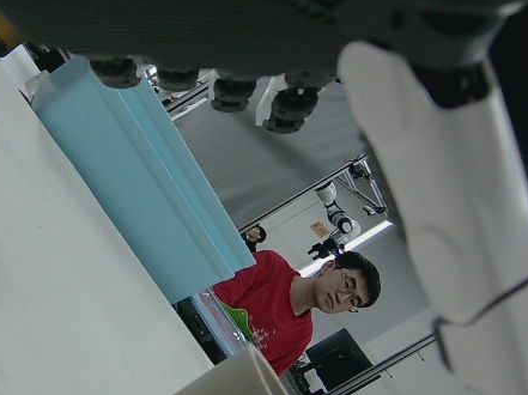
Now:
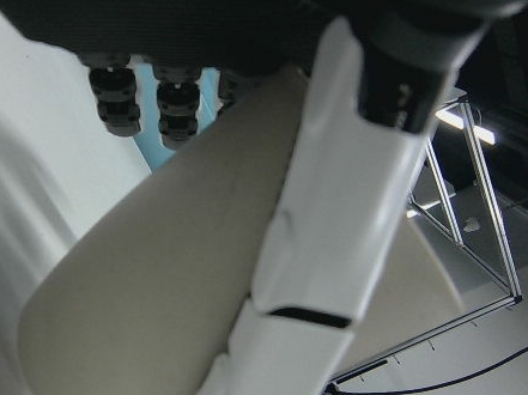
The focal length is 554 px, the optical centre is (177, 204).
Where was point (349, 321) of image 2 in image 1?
on the gripper
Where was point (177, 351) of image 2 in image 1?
out of view
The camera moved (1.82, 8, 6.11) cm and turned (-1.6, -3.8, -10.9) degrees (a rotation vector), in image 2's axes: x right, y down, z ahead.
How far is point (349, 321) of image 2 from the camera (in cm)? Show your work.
In image 1: it moves with the camera, so can't triangulate
Estimated depth ≈ 8.5 cm
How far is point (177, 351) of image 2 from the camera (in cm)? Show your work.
In image 1: out of view, so can't triangulate
Estimated depth ≈ 11.9 cm
